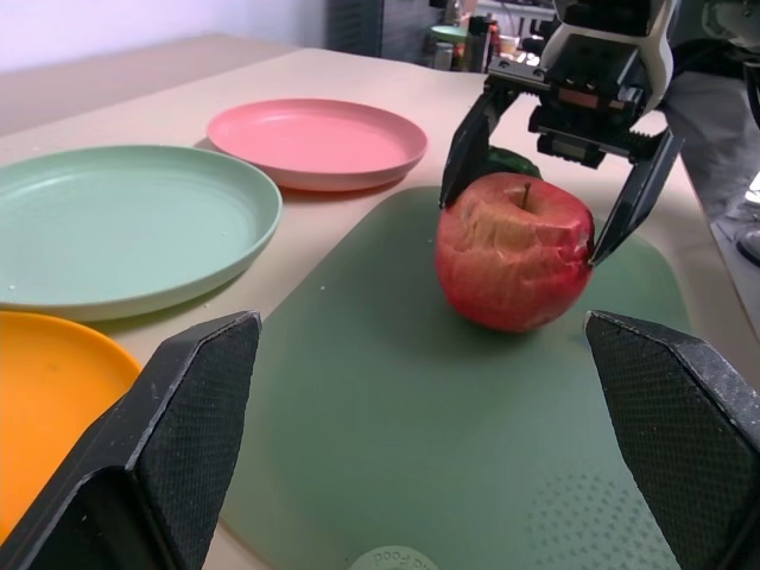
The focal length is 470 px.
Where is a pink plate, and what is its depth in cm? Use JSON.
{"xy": [323, 145], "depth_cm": 42.7}
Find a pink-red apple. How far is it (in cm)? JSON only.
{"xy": [515, 236], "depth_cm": 20.2}
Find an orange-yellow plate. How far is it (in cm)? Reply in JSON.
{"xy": [64, 371], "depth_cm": 19.2}
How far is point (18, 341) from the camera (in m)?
0.20
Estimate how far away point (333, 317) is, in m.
0.24
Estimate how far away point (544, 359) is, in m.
0.23
